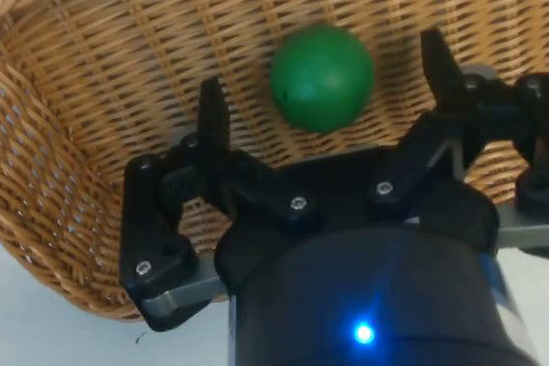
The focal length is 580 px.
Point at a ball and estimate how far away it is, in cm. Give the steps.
Location: (322, 76)
Opposite edges: (305, 128), (338, 28)
Size in the image = sqrt((338 - 305)^2 + (128 - 28)^2) = 105 px
Physical size: about 4.5 cm
Depth = focal length * physical size / size in the image = 580 * 4.5 / 105 = 24.9 cm
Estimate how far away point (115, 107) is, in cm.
28.0
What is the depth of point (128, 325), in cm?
40.8
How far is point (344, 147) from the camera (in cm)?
30.3
